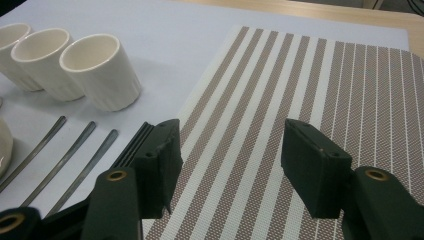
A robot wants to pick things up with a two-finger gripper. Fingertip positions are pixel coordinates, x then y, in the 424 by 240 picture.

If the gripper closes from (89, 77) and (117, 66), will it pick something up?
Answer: No

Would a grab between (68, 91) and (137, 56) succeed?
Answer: Yes

